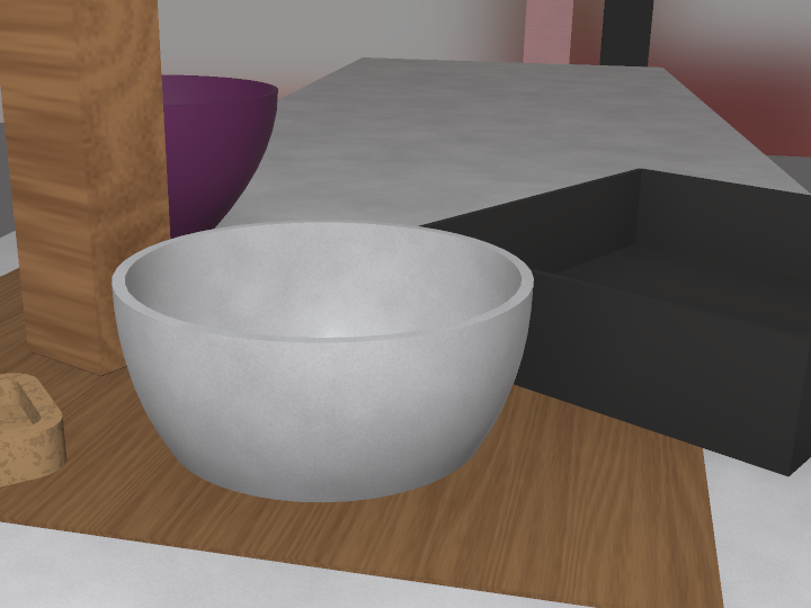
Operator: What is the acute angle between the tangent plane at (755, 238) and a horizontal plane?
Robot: 90 deg
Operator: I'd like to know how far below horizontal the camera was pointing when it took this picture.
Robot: 19 deg
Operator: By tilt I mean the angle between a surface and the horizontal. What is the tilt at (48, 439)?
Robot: 90 deg
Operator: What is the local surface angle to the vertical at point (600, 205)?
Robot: 0 deg
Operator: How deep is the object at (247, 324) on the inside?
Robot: 53mm
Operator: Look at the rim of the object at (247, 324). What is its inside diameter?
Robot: 129mm
